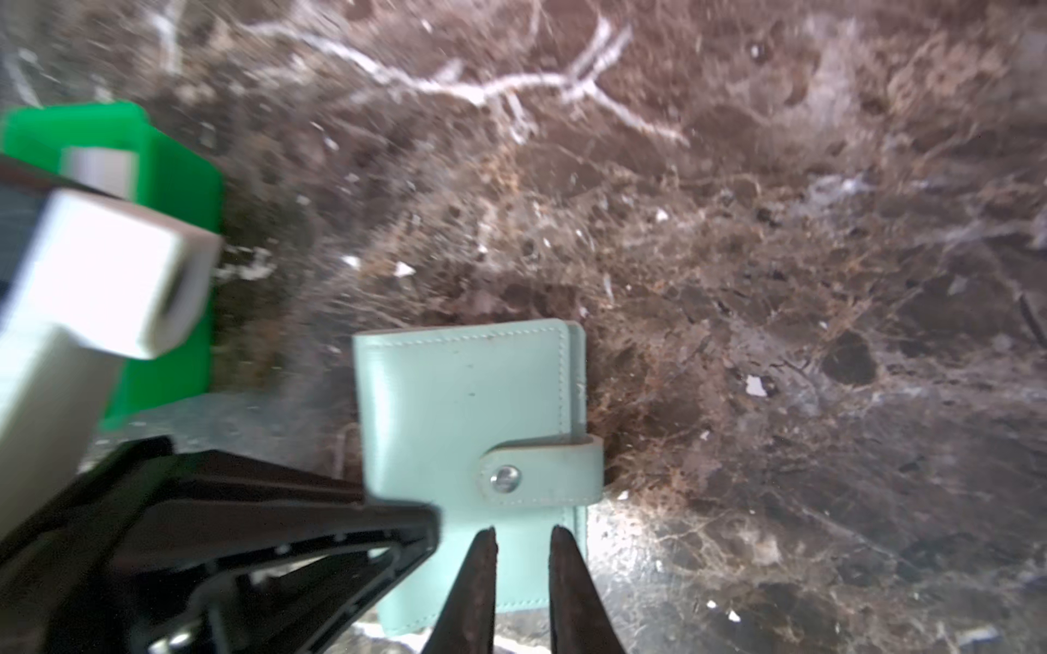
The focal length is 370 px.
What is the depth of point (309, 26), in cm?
18.1
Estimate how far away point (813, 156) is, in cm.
12.9
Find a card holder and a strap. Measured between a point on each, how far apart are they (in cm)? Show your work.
Card holder: at (470, 407), depth ~ 13.3 cm
Strap: at (539, 470), depth ~ 13.4 cm
Gap across the image ~ 3.3 cm
Depth gap = 13.4 - 13.3 = 0.1 cm
Total distance = sqrt(gap across the image**2 + depth gap**2) = sqrt(3.3**2 + 0.1**2) = 3.3 cm
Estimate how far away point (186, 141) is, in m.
0.201
